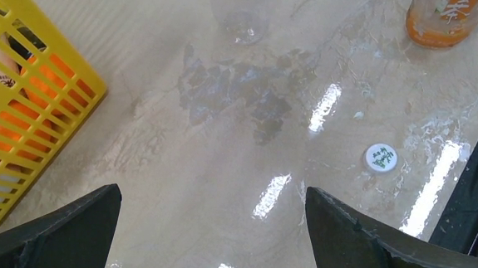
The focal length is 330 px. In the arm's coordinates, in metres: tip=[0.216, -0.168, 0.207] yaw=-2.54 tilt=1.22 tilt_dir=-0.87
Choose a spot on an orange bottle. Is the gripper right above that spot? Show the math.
Orange bottle: pixel (445, 11)
Where the gripper would land: (268, 232)
Offset right in the image ≈ 0.179 m
Offset up in the image ≈ 0.184 m
Image right, in the arm's axes = (cos(yaw), sin(yaw)) = (cos(-2.54), sin(-2.54)) = (-0.824, -0.566)
Image up, in the arm's axes = (-sin(yaw), cos(yaw)) = (0.566, -0.824)
Move = offset right * image right + offset up * image up = 0.179 * (-0.824, -0.566) + 0.184 * (0.566, -0.824) = (-0.043, -0.253) m
New position = tip + move = (0.216, -0.168) + (-0.043, -0.253) = (0.173, -0.421) m
Distance to move = sqrt((-0.043)^2 + (-0.253)^2) = 0.257 m
Lined up (within 0.02 m)? 0.257 >= 0.02, so no
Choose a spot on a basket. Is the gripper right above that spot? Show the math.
Basket: pixel (17, 121)
Where the gripper would land: (268, 232)
Offset right in the image ≈ -0.243 m
Offset up in the image ≈ 0.106 m
Image right, in the arm's axes = (cos(yaw), sin(yaw)) = (cos(-2.54), sin(-2.54)) = (-0.824, -0.566)
Image up, in the arm's axes = (-sin(yaw), cos(yaw)) = (0.566, -0.824)
Move = offset right * image right + offset up * image up = -0.243 * (-0.824, -0.566) + 0.106 * (0.566, -0.824) = (0.260, 0.050) m
New position = tip + move = (0.216, -0.168) + (0.260, 0.050) = (0.476, -0.118) m
Distance to move = sqrt(0.260^2 + 0.050^2) = 0.265 m
Lined up (within 0.02 m)? 0.265 >= 0.02, so no
